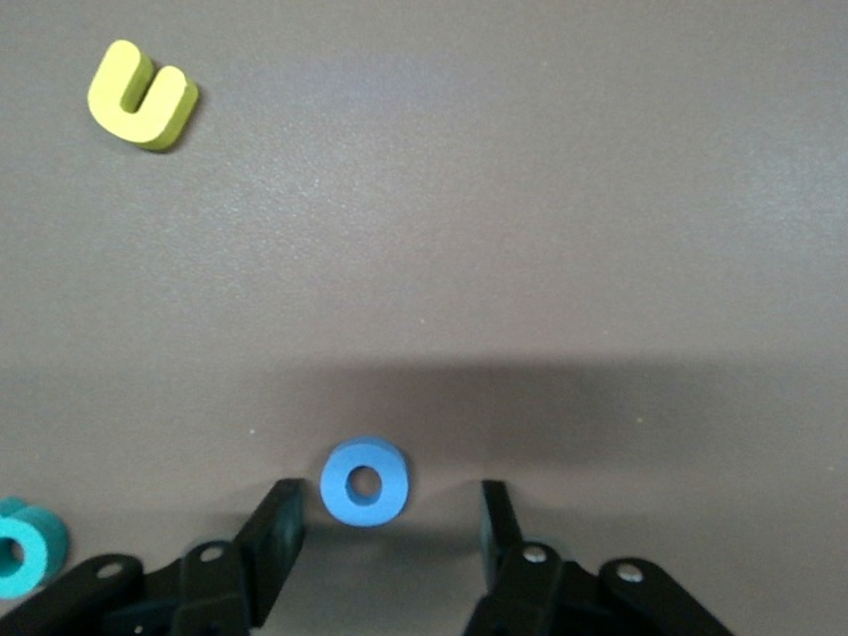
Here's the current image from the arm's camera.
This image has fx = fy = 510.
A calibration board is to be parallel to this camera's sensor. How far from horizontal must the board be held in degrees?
2 degrees
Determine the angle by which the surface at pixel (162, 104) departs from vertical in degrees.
89 degrees
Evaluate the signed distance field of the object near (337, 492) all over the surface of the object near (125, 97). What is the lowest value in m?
0.098 m
